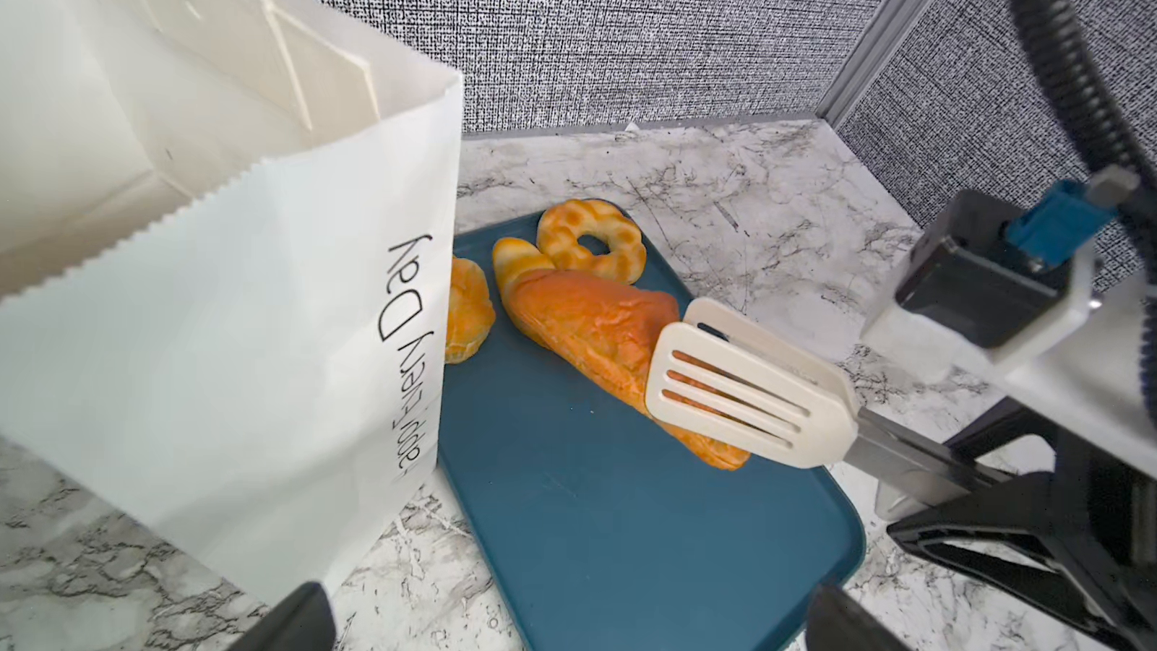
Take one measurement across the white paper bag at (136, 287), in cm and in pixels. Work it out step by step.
Real span ≈ 12.0 cm
Opposite edges: (37, 453), (311, 0)
Apparent span = √((311 - 37)² + (453 - 0)²) = 529 px
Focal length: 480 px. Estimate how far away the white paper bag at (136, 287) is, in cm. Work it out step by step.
Depth = focal length · real span / apparent span = 480 · 12.0 / 529 = 10.9 cm
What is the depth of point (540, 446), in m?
0.357
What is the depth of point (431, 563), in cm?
30.7
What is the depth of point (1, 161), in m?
0.212
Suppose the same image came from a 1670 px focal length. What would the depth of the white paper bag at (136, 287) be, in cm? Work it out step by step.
Depth = focal length · real span / apparent span = 1670 · 12.0 / 529 = 37.9 cm
